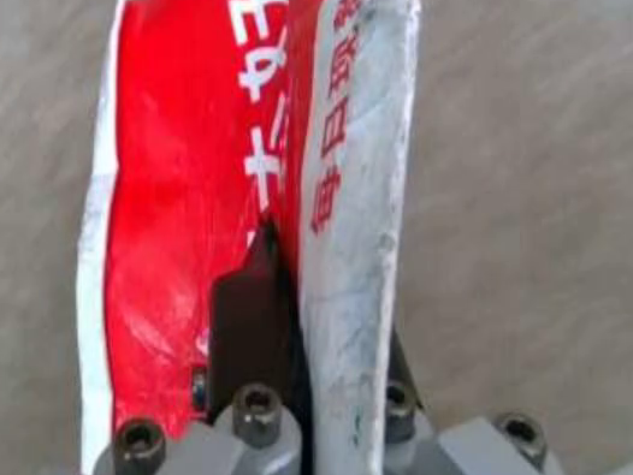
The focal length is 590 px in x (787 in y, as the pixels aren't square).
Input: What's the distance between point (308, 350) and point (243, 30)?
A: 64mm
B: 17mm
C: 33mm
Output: A
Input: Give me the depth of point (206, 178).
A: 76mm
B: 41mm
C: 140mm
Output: C
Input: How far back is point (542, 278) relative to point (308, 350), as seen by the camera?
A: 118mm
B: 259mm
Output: A
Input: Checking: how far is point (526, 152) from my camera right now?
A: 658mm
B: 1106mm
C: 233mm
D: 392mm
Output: C
